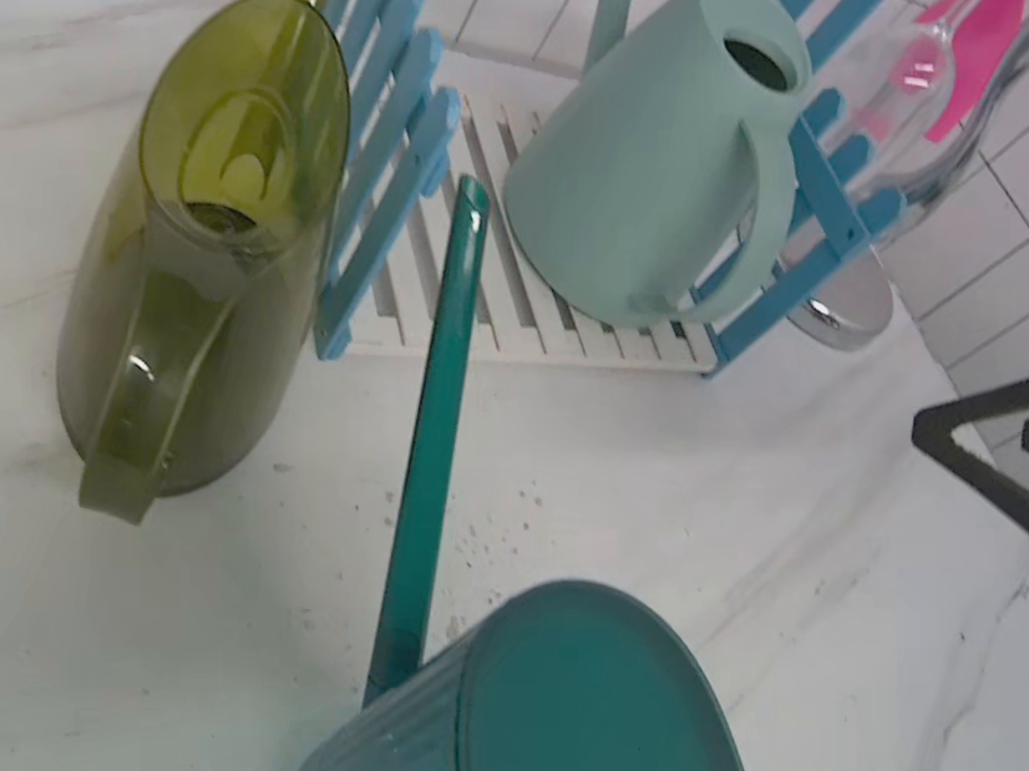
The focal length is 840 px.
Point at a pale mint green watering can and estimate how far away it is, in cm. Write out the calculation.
Position in the image: (657, 158)
Opposite edges: (589, 69), (776, 255)
Apparent size = sqrt((776 - 589)^2 + (255 - 69)^2) = 264 px
Physical size ≈ 14.5 cm
Distance from the camera = focal length * physical size / apparent size = 840 * 14.5 / 264 = 46.1 cm
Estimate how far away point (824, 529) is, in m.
0.56
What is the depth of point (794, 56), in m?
0.46
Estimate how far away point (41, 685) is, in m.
0.32
